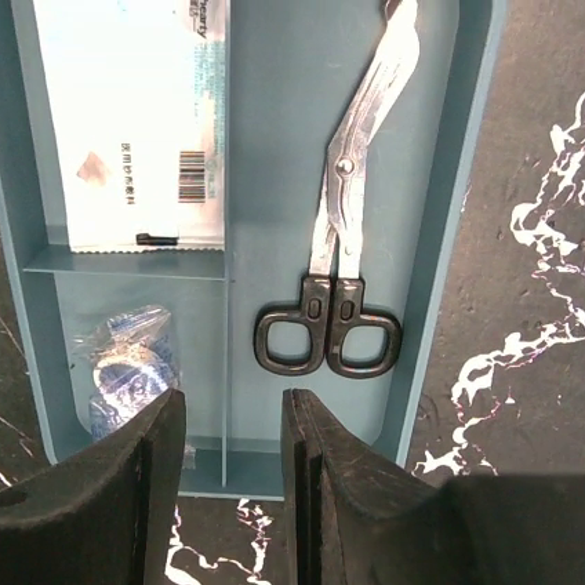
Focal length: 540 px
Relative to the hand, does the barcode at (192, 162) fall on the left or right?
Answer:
Left
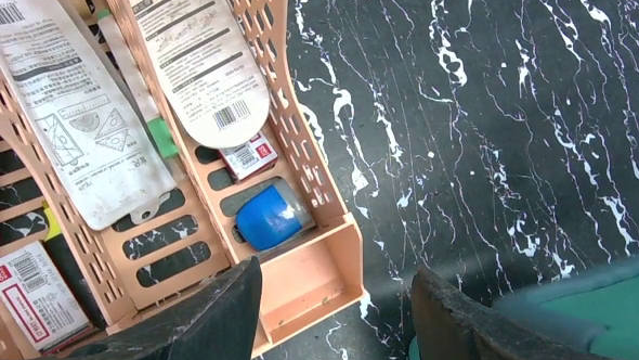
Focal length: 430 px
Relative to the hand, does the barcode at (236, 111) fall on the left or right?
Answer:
Left
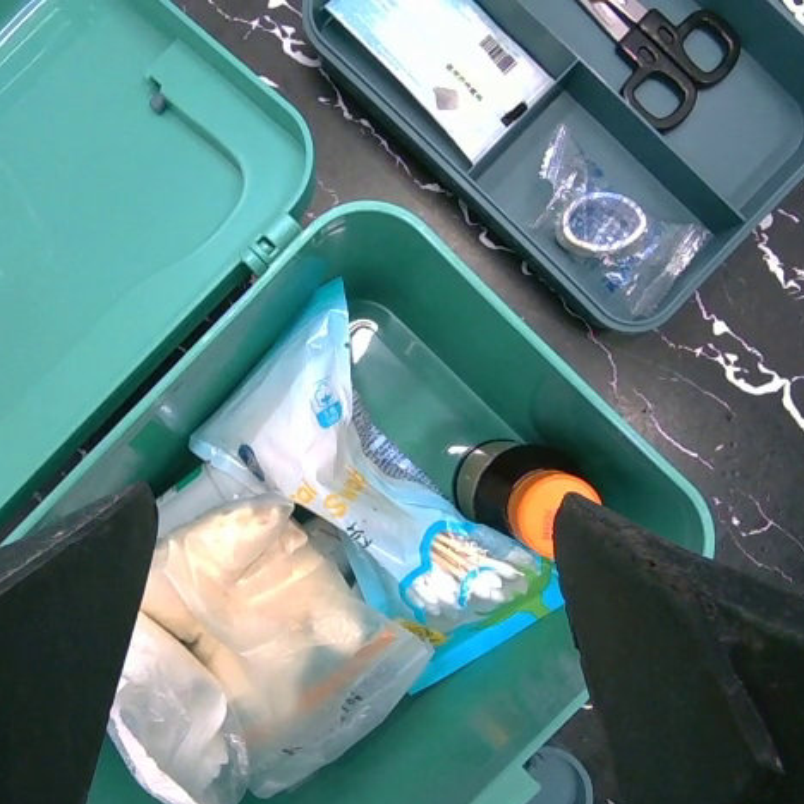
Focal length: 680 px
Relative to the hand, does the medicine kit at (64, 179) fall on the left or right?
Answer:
Left
